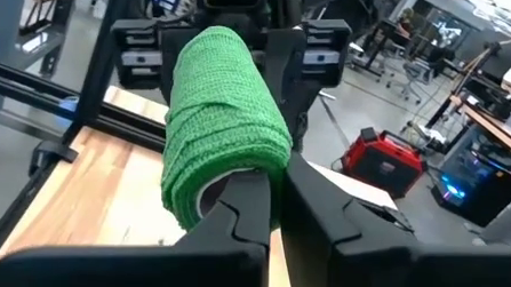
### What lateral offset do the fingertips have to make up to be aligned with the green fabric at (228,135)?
Left 12 mm

